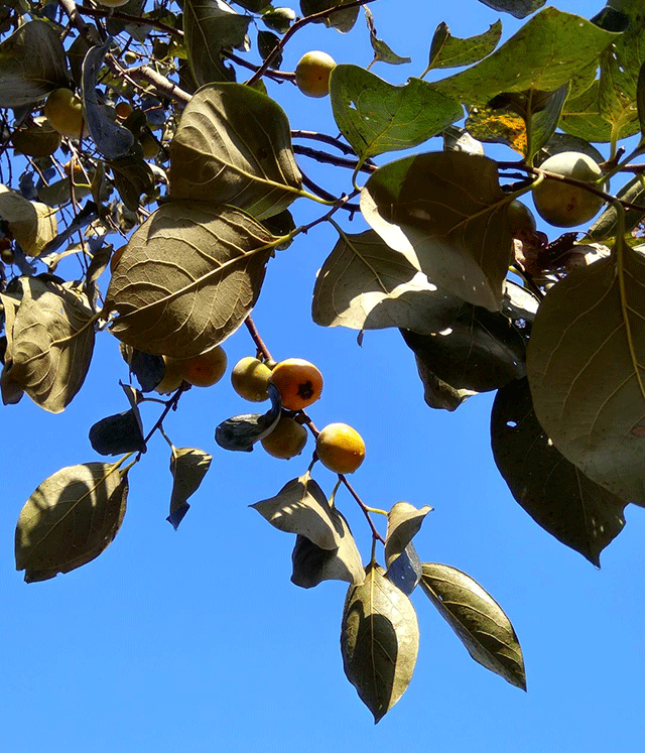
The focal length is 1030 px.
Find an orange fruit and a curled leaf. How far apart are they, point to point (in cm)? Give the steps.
Orange fruit: at (297, 383), depth: about 82.5 cm
Curled leaf: at (476, 621), depth: about 87.0 cm
Offset across the image: about 25.2 cm
Depth offset = 87.0 - 82.5 = 4.5 cm
Straight-line distance = sqrt(offset across the image^2 + depth offset^2) = sqrt(25.2^2 + 4.5^2) = 25.6 cm
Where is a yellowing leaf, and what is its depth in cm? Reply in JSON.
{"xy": [188, 278], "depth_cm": 66.0}
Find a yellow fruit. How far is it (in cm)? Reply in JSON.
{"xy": [566, 195], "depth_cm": 65.7}
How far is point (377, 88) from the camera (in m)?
0.634
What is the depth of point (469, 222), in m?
0.625
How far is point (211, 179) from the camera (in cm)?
66.3
